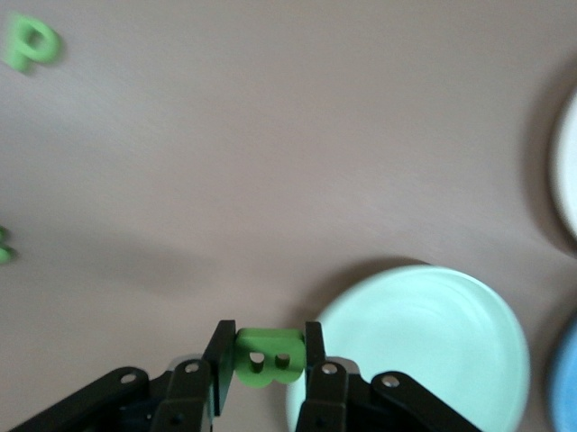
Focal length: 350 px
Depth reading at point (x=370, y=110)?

26.6 centimeters

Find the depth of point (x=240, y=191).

25.6 centimeters

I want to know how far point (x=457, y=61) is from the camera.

27.3 centimeters

